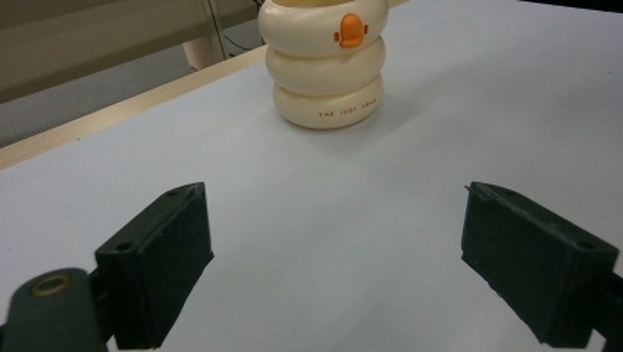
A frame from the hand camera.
distance between the surface at (155, 132) and the cup at pixel (323, 62): 18.1 cm
estimated 3D distance, the surface at (174, 160) to the surface at (460, 37): 38.5 cm
the cup at pixel (323, 62) distance from viewpoint: 23.9 cm
closer one (the surface at (460, 37), the surface at (155, 22)): the surface at (460, 37)
larger camera distance the surface at (155, 132) or the surface at (243, 40): the surface at (243, 40)
the surface at (53, 69) / the surface at (155, 22) distance: 46.1 cm
estimated depth of the surface at (287, 247): 19.9 cm
closer one (the surface at (53, 69), the surface at (174, 160)): the surface at (174, 160)
